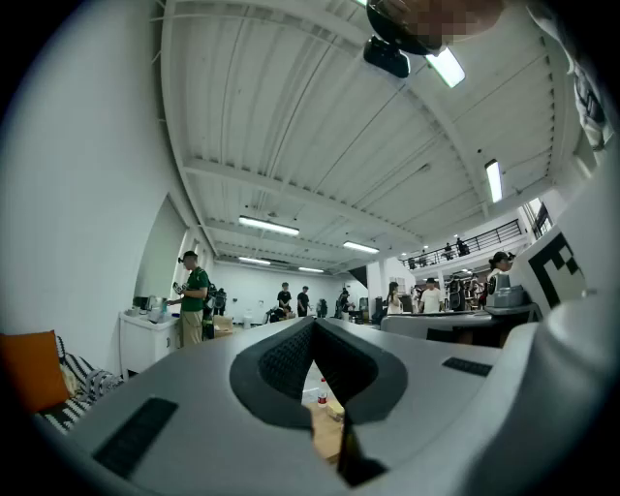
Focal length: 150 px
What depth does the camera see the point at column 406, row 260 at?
511.0 centimeters

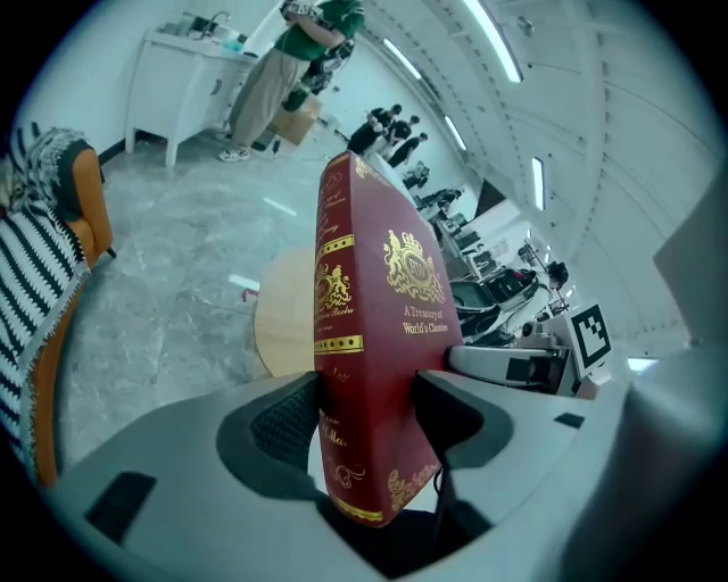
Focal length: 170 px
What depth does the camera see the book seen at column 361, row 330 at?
7.8 centimeters

